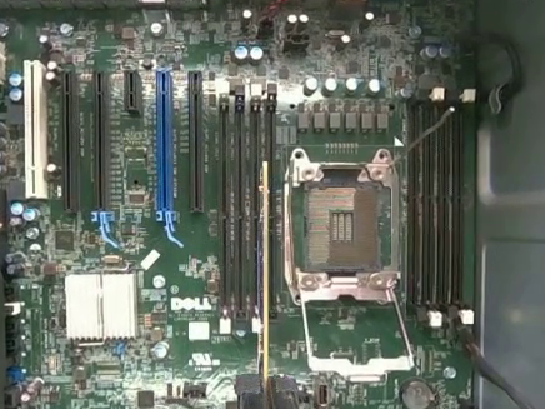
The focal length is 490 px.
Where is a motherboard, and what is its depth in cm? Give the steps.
Location: (225, 214)
Endpoints: (10, 219), (471, 208)
Apparent span = sqrt((471 - 10)**2 + (219 - 208)**2) = 461 px
Actual span ~ 30.3 cm
Distance = focal length * actual span / apparent span = 490 * 30.3 / 461 = 32.2 cm
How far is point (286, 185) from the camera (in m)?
0.324
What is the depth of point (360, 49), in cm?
32.5
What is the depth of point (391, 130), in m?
0.326
